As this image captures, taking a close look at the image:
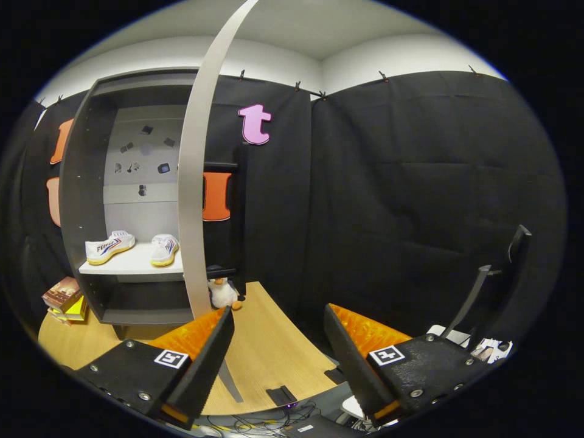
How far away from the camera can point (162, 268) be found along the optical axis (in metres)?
0.387

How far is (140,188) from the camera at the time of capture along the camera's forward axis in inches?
21.73

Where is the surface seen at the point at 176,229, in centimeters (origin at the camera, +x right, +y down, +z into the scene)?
(-42.1, 3.9, 64.4)

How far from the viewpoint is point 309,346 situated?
51.9 cm

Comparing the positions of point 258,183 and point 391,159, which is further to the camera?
point 258,183

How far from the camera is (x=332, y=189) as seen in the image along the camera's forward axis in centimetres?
104.5

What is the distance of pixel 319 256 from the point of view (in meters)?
1.113

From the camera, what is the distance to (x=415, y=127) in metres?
0.633

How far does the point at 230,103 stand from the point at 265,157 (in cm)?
40.1

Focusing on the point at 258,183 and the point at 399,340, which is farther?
the point at 258,183

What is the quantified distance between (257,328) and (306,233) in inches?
28.39

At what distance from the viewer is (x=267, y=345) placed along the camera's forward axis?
20.04 inches

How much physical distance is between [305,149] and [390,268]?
84.9 cm

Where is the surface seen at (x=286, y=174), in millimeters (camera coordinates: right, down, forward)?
(-29, -273, 1051)

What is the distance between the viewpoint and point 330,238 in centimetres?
105.6

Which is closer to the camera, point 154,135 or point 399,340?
point 399,340

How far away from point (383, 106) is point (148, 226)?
116.7 cm

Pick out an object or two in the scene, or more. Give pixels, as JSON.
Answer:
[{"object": "cabinet door", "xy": [195, 182]}]
